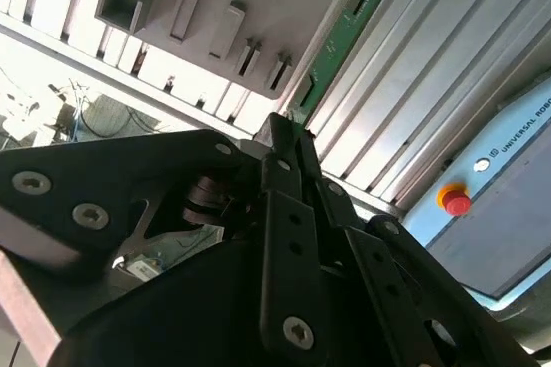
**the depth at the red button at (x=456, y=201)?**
About 44.4 cm

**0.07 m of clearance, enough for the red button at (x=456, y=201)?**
Yes

